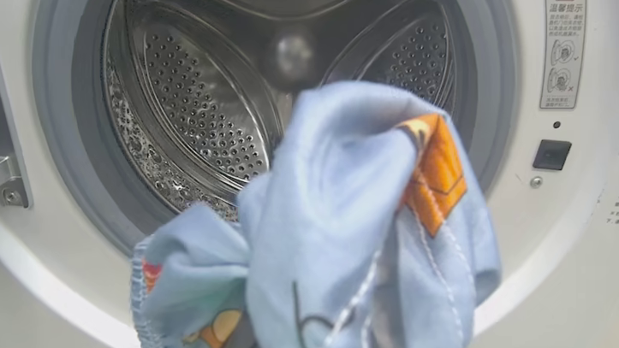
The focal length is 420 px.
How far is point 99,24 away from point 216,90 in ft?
0.305

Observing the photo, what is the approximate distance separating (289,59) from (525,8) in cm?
15.8

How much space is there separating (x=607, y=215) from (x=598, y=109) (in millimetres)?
75

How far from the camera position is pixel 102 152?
0.308m

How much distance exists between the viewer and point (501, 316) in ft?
1.120

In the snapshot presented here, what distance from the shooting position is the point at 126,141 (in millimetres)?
323

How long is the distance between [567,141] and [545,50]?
62mm

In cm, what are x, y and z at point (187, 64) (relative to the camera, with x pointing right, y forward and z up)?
(-9.4, 33.0, 8.5)

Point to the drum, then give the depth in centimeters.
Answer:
(260, 40), 32.5 centimeters

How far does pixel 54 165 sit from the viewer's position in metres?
0.299

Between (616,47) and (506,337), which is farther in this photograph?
(506,337)

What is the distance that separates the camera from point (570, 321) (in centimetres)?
33.1

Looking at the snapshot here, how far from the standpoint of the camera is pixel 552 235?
0.301m

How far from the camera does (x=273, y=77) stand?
0.334 m

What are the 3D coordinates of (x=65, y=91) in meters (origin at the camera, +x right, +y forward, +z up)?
(-0.162, 0.277, 0.055)

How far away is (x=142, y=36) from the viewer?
317 millimetres
